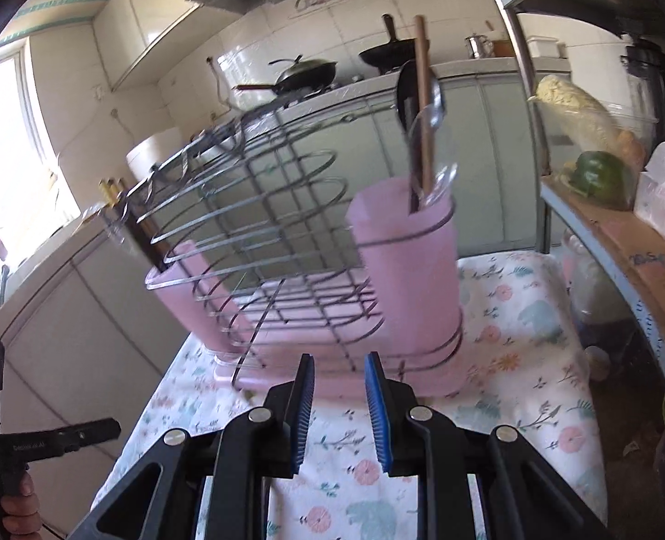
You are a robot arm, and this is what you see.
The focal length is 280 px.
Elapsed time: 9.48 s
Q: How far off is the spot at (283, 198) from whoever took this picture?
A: 1141 mm.
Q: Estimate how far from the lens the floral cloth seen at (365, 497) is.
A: 159 mm.
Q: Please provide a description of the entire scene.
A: A wire dish rack with a pink base and pink utensil holders stands on a surface covered by a floral cloth, with the dark jaws of a gripper in the foreground. Behind it, pans rest on a tiled kitchen counter, and a bright window is visible on the left. On the right, a shelving unit holds bagged produce, and part of another gripper held by a hand appears at the lower left.
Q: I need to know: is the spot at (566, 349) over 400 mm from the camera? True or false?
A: False.
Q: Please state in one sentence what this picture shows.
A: The picture shows a gripper with two dark jaws in front of a metal wire dish rack with pink plastic parts, which stands on a floral cloth in a kitchen.
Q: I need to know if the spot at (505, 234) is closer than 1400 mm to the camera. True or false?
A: True.
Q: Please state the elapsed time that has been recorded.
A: 9.48 s
